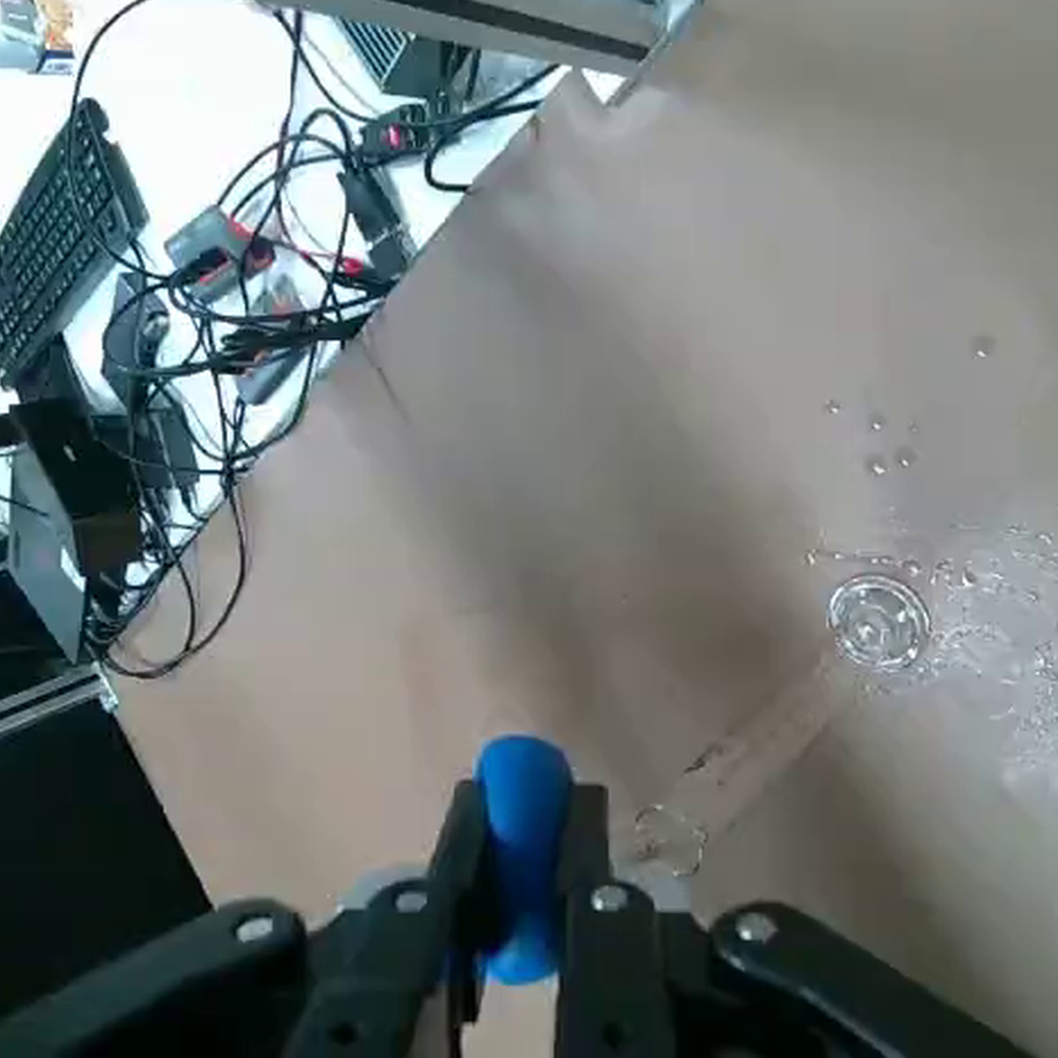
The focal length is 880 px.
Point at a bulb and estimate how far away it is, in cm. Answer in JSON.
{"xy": [518, 841], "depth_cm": 13.4}
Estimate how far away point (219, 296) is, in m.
0.796
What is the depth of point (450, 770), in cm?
80.4
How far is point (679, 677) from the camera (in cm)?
61.8
